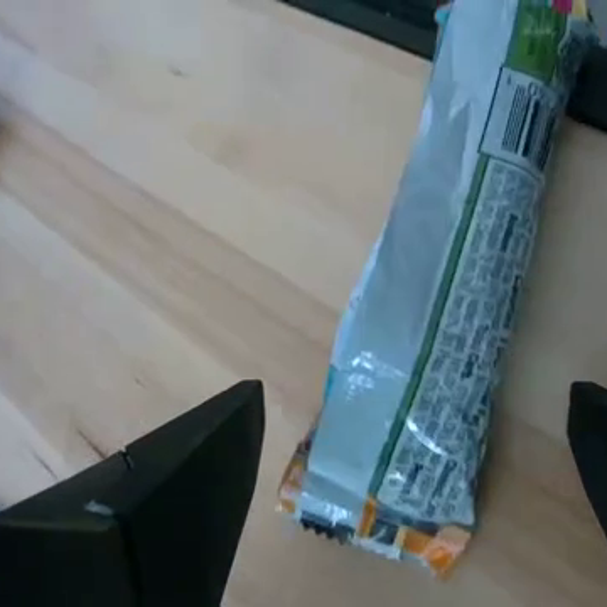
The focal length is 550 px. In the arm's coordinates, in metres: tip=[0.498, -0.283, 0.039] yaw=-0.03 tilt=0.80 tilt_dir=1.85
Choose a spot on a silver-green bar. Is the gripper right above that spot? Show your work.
Silver-green bar: pixel (457, 321)
Where the gripper would land: (417, 404)
Gap right in the image ~ 0.012 m
Gap up in the image ~ 0.010 m
Image right, in the arm's axes = (cos(yaw), sin(yaw)) = (cos(-0.03), sin(-0.03)) = (1.000, -0.030)
Image up, in the arm's axes = (-sin(yaw), cos(yaw)) = (0.030, 1.000)
Move = gap right * image right + gap up * image up = 0.012 * (1.000, -0.030) + 0.010 * (0.030, 1.000) = (0.012, 0.010) m
Goal = tip + move = (0.498, -0.283) + (0.012, 0.010) = (0.510, -0.273) m
Distance to move = sqrt(0.012**2 + 0.010**2) = 0.016 m
Lined up (within 0.02 m)? 0.016 < 0.02, so yes
